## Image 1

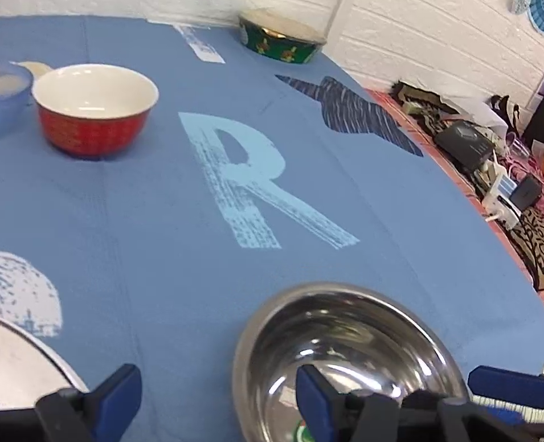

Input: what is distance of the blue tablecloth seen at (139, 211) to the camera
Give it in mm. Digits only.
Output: 314
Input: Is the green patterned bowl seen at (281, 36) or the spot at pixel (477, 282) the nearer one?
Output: spot at pixel (477, 282)
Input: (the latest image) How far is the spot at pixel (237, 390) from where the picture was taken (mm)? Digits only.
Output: 181
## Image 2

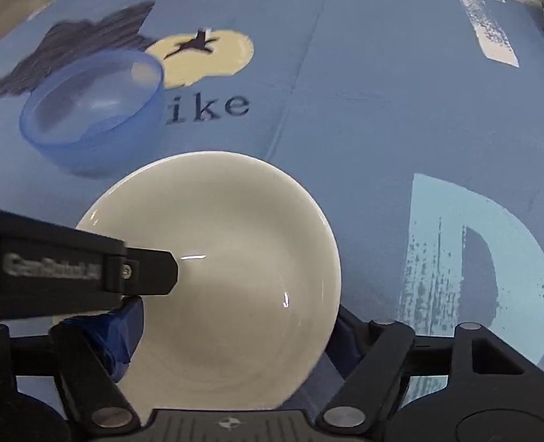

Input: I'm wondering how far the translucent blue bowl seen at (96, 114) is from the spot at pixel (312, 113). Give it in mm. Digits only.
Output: 165
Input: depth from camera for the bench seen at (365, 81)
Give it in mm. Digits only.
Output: 289
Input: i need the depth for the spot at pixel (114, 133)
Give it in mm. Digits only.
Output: 205
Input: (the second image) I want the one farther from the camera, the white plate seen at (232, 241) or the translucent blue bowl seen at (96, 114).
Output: translucent blue bowl
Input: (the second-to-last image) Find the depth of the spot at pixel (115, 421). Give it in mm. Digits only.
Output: 105
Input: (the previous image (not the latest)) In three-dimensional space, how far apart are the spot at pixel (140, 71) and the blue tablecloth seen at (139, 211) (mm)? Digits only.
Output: 278
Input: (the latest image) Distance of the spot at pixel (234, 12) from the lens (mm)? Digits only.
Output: 371
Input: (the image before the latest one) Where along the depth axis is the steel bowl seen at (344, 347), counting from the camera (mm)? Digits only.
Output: 260
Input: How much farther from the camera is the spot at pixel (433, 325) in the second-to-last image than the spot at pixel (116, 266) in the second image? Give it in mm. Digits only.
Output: 232
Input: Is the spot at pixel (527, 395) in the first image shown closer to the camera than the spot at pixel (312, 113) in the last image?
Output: yes
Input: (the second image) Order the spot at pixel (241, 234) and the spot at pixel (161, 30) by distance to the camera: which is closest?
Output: spot at pixel (241, 234)
